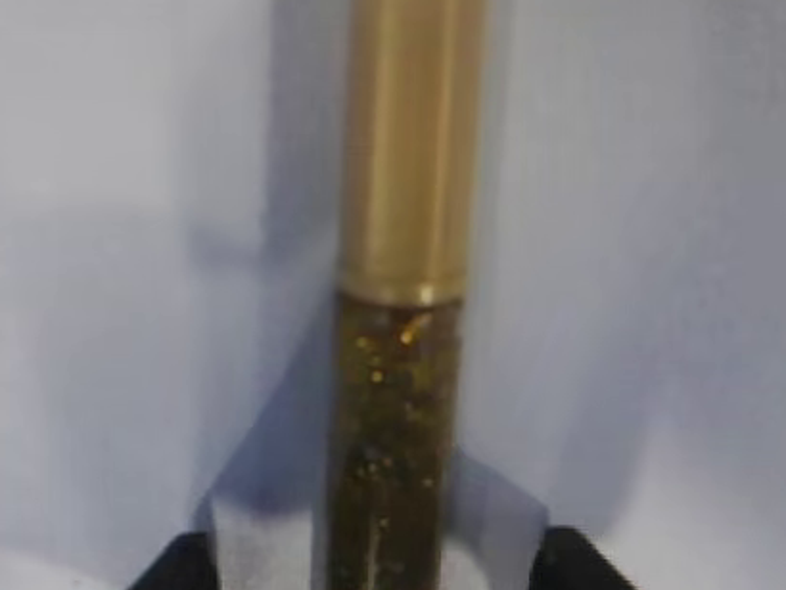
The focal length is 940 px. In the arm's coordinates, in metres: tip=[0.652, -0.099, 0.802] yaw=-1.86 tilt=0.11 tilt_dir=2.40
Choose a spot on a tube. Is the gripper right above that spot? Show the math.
Tube: pixel (392, 514)
Spot straight below the gripper: (369, 558)
Error right in the picture ≈ 0.003 m
Error up in the picture ≈ 0.014 m
Picture right, in the arm's axes = (cos(yaw), sin(yaw)) = (cos(-1.86), sin(-1.86)) = (-0.285, -0.958)
Picture up, in the arm's axes = (-sin(yaw), cos(yaw)) = (0.958, -0.285)
Move = error right · picture right + error up · picture up = 0.003 · (-0.285, -0.958) + 0.014 · (0.958, -0.285) = (0.013, -0.007) m
Target = tip + move = (0.652, -0.099) + (0.013, -0.007) = (0.665, -0.106) m
Length of the move = √(0.013² + (-0.007)²) = 0.015 m
Lined up (within 0.02 m)? 0.015 < 0.02, so yes
